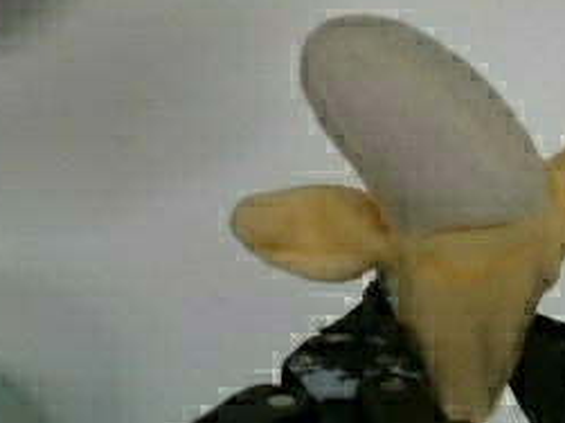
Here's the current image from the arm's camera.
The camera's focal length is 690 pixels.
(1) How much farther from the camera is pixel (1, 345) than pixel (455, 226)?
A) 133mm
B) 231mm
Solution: B
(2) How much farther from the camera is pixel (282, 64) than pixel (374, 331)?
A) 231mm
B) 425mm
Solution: A
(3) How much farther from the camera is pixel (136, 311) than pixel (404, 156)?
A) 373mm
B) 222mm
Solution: B
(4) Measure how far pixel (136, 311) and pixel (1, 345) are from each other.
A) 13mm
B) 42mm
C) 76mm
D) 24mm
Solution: C
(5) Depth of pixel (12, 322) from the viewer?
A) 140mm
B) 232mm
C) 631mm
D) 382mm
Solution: D
